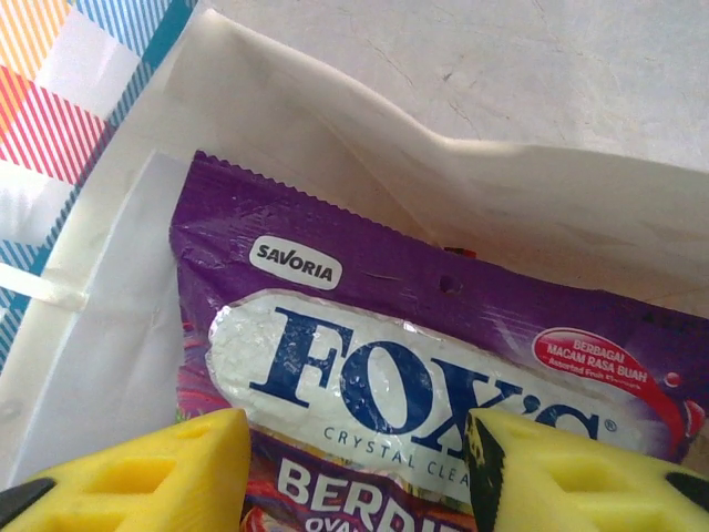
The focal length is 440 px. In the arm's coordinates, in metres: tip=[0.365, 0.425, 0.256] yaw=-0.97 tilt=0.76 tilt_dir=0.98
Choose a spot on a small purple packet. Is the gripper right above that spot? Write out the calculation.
Small purple packet: pixel (358, 337)
Going straight down, the gripper lands at: (358, 430)
Offset right in the image ≈ 0.000 m
Offset up in the image ≈ 0.021 m
Image right, in the arm's axes = (cos(yaw), sin(yaw)) = (cos(-0.97), sin(-0.97)) = (0.565, -0.825)
Image up, in the arm's axes = (-sin(yaw), cos(yaw)) = (0.825, 0.565)
Move = offset right * image right + offset up * image up = 0.000 * (0.565, -0.825) + 0.021 * (0.825, 0.565) = (0.017, 0.012) m
Target = tip + move = (0.365, 0.425) + (0.017, 0.012) = (0.382, 0.437) m
Distance to move = sqrt(0.017^2 + 0.012^2) = 0.021 m
Lined up (within 0.02 m)? 0.021 >= 0.02, so no
